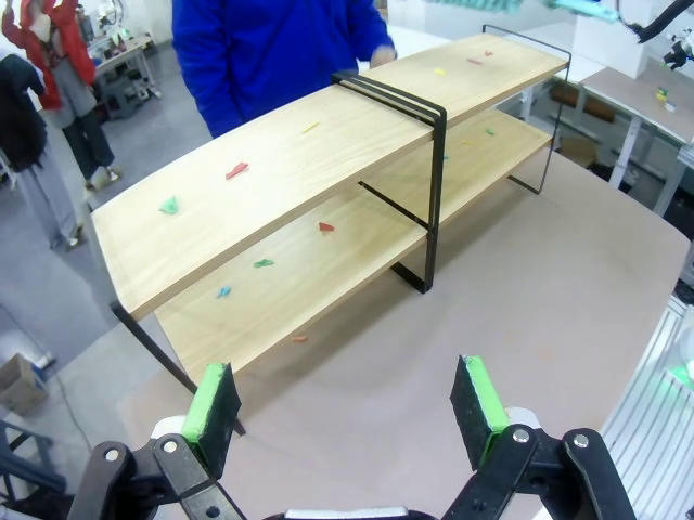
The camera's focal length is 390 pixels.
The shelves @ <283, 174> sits 16.4 inches from the camera.
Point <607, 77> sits 58.4 inches from the camera.
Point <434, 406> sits 22.6 inches from the camera.
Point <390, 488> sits 19.7 inches from the camera.
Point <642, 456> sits 22.3 inches from the camera.
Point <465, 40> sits 25.8 inches from the camera.
